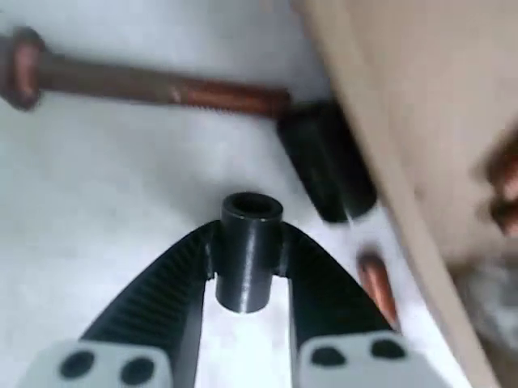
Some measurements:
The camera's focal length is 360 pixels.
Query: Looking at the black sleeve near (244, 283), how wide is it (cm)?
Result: That'd be about 2.6 cm.
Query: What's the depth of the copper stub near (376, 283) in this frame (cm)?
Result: It's roughly 14.4 cm from the lens.
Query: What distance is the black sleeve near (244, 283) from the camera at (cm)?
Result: 12.1 cm from the camera.
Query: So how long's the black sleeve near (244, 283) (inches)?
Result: Approximately 1.6 in.
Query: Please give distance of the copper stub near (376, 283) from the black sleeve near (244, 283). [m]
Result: Straight line: 0.056 m.
